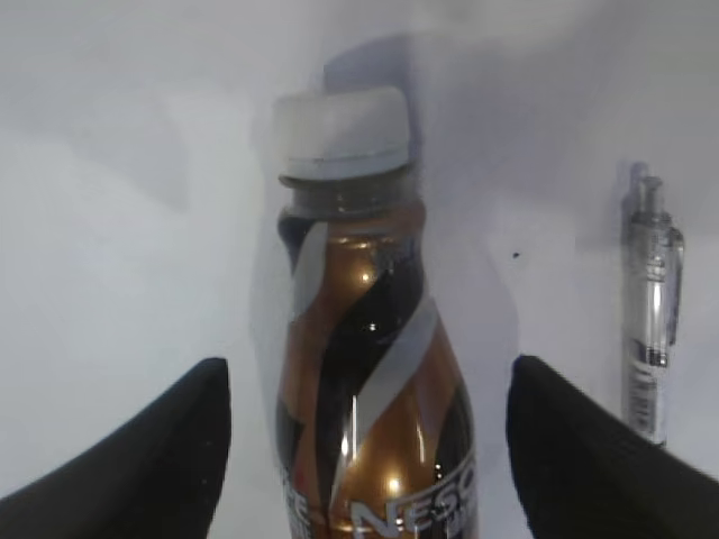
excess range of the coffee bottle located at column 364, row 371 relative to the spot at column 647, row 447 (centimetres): 4.6
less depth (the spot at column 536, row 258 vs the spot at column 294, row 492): spot at column 294, row 492
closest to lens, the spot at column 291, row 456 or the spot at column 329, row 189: spot at column 329, row 189
